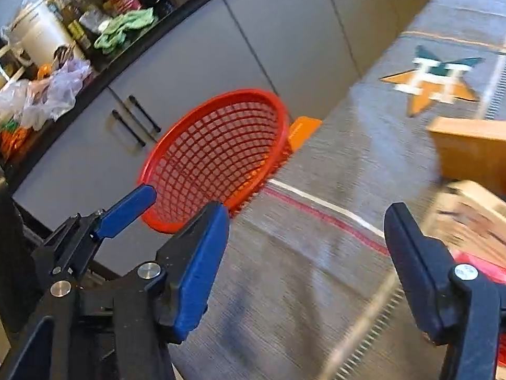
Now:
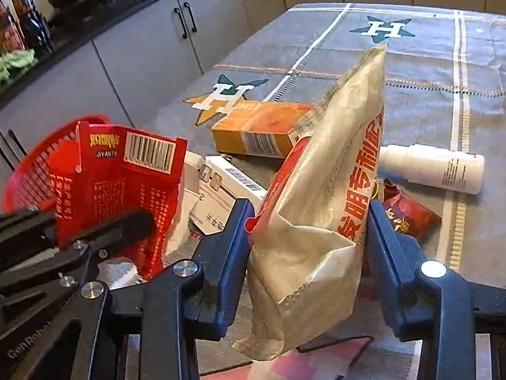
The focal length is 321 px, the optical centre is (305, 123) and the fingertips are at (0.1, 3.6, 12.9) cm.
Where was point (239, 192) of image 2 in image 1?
out of view
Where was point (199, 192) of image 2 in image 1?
[453, 234]
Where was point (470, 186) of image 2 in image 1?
out of view
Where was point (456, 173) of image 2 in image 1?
out of view
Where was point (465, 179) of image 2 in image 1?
out of view
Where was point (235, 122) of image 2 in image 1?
[477, 124]
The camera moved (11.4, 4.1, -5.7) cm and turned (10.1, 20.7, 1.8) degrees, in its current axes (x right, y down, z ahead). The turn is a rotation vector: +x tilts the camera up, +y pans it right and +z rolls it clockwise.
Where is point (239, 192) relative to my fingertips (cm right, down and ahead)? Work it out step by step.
In image 1: out of view, so can't triangulate
Depth by eye ≈ 20.8 cm
Right of the camera ≈ -4.4 cm
Down from the camera ≈ 4.6 cm
Offset = (right, down, depth) - fingertips = (-4.4, 4.6, 20.8) - (0.1, 3.6, 12.9) = (-4.5, 1.0, 7.9) cm
Is that point where the fingertips would close? no
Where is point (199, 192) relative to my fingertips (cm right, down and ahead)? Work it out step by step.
In image 1: (453, 234)
Lens distortion: too large to triangulate
Depth by eye ≈ 23.1 cm
Right of the camera ≈ -8.0 cm
Down from the camera ≈ 5.2 cm
Offset = (right, down, depth) - fingertips = (-8.0, 5.2, 23.1) - (0.1, 3.6, 12.9) = (-8.1, 1.6, 10.2) cm
Is that point where the fingertips would close? no
